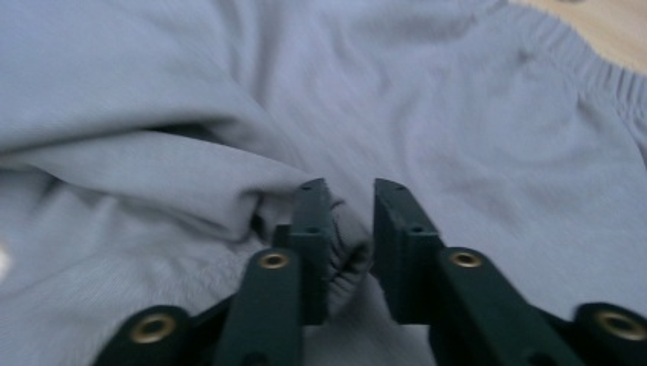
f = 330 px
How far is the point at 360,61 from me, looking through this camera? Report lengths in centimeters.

~19.4 centimeters

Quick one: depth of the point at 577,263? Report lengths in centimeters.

~15.1 centimeters

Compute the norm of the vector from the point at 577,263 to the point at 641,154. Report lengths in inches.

~3.6 inches

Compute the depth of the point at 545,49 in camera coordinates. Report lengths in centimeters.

~22.0 centimeters

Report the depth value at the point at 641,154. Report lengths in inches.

~7.4 inches

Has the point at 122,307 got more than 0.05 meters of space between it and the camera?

Yes

